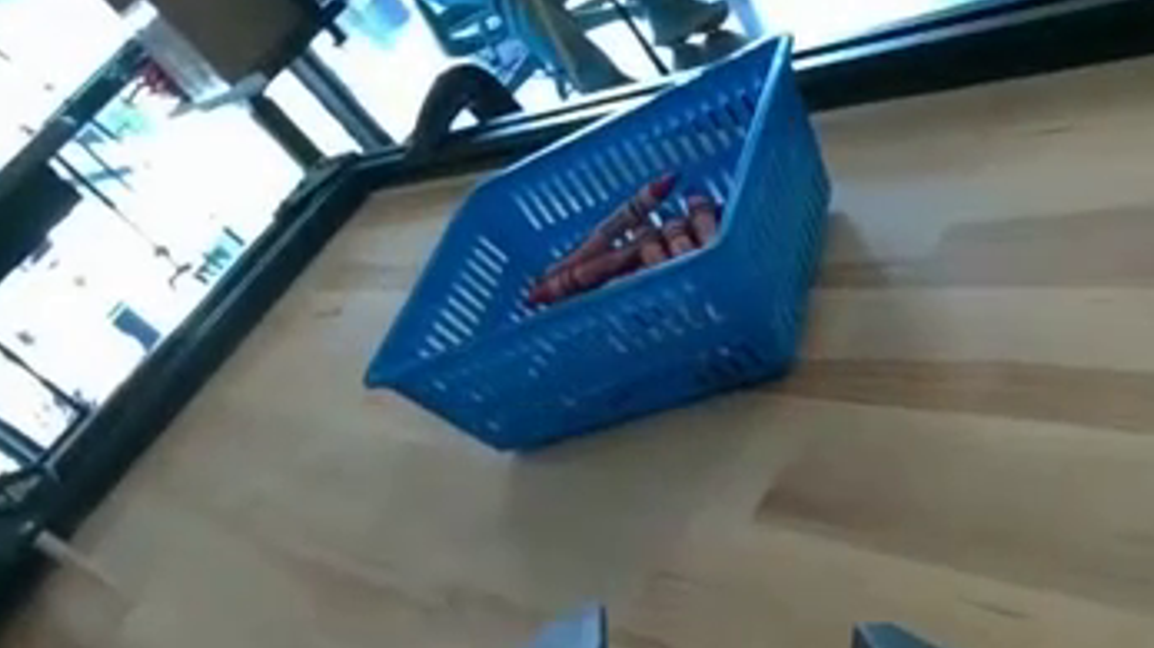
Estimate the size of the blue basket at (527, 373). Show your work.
Actual span ≈ 15.8 cm
Opposite edges: (404, 391), (826, 180)
Span in pixels = √((826 - 404)² + (391 - 180)²) = 472 px
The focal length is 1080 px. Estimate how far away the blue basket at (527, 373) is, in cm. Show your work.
Distance = focal length × actual span / span in pixels = 1080 × 15.8 / 472 = 36.2 cm
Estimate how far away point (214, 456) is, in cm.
59.8
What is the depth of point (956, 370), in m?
0.288
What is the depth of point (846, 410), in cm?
30.5
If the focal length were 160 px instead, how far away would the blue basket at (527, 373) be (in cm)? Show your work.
Distance = focal length × actual span / span in pixels = 160 × 15.8 / 472 = 5.4 cm
